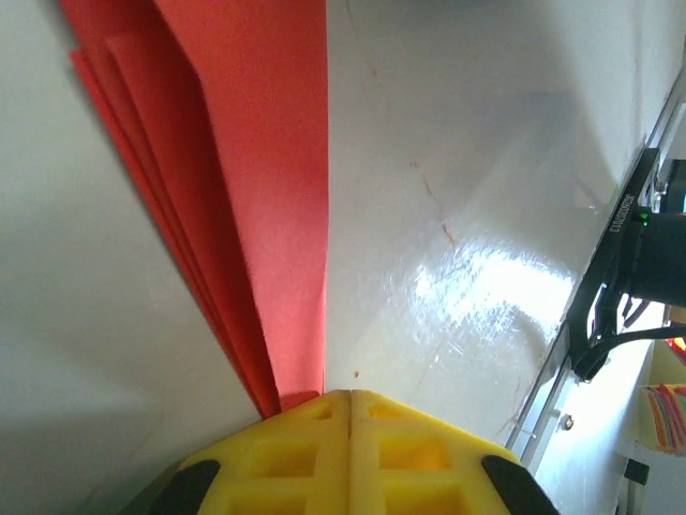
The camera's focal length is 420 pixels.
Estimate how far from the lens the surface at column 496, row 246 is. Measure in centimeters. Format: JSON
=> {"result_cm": 15}
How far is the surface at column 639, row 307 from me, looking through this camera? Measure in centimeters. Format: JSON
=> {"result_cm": 34}
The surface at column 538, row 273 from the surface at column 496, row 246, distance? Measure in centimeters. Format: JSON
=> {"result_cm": 5}
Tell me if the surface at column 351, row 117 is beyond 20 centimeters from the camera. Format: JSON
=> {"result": false}
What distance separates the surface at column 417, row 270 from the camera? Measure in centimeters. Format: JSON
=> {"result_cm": 11}
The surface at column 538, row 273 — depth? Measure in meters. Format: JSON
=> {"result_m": 0.19}
